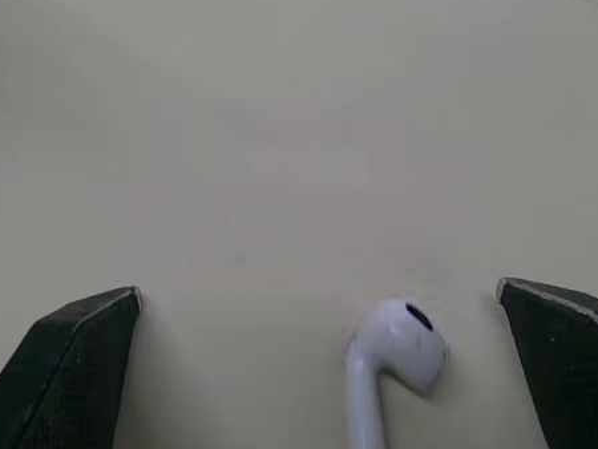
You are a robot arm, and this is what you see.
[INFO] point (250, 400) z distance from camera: 3.6 inches
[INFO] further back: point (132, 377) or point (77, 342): point (132, 377)
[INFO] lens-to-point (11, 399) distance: 2.3 inches
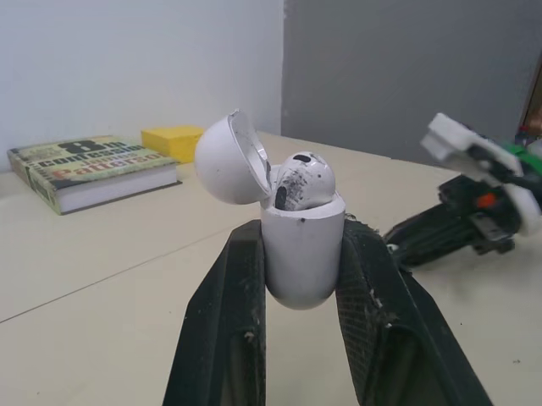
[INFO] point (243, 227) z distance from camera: 3.3 inches
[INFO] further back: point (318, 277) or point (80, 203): point (80, 203)
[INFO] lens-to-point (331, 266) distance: 3.1 inches
